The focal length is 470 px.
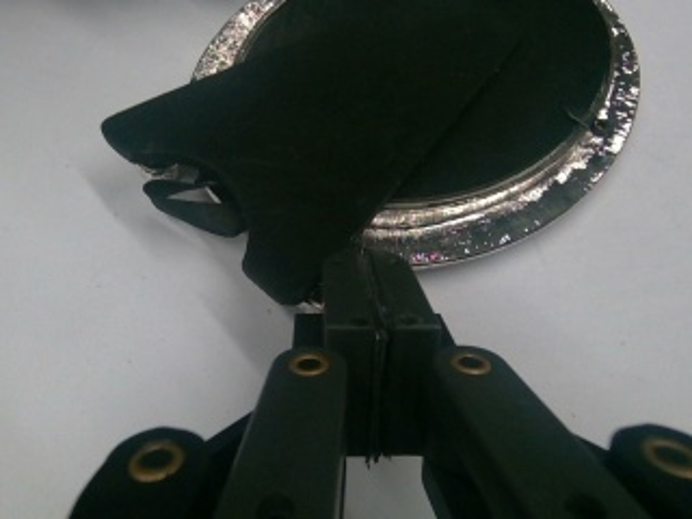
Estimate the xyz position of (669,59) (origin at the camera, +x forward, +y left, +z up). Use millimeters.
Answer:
(184, -122, 76)

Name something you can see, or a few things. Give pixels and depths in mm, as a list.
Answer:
- shiny tray [608, 141]: 141 mm
- black cloth [349, 120]: 130 mm

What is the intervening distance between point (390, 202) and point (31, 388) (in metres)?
0.090

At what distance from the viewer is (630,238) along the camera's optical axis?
0.454ft

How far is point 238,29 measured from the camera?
0.511 ft

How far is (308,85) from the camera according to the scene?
0.138m

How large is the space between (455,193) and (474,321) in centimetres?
3.2

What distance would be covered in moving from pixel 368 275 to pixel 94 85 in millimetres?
114

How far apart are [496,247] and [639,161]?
7.8 centimetres

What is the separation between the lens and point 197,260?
11.8 centimetres

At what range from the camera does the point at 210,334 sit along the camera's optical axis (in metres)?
0.108

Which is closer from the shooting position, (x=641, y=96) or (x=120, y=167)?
(x=120, y=167)

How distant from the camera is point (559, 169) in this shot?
0.123 meters

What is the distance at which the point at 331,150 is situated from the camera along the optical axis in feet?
0.401

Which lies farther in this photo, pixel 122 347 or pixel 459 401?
pixel 122 347

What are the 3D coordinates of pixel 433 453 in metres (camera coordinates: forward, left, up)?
(0.071, -0.013, -0.029)

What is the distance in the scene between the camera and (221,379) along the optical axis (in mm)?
104

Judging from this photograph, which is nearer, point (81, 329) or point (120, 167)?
point (81, 329)
